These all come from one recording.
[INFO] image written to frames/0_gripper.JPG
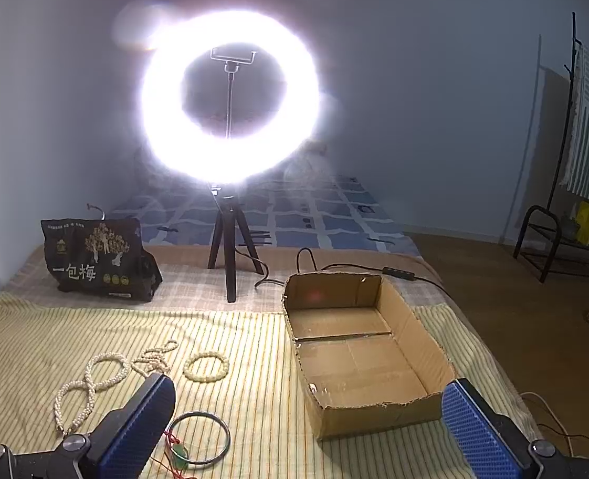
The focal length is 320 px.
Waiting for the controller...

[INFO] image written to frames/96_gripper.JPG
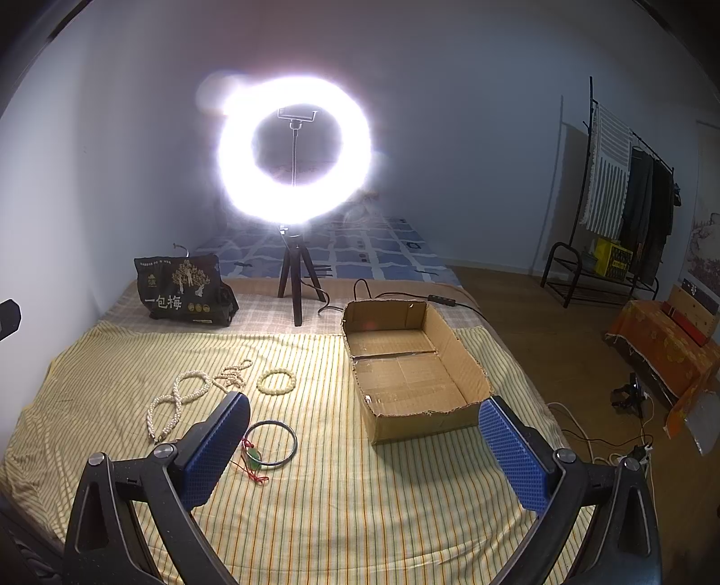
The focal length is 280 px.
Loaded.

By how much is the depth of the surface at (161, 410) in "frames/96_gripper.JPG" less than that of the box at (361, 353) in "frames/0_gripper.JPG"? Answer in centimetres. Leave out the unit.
11.0
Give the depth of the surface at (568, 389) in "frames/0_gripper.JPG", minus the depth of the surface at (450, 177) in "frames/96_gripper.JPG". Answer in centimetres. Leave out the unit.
-91.6
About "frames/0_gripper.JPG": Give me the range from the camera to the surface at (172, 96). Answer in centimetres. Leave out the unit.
45.6
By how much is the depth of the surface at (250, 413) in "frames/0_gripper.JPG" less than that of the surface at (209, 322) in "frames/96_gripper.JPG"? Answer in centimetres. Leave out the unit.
18.5
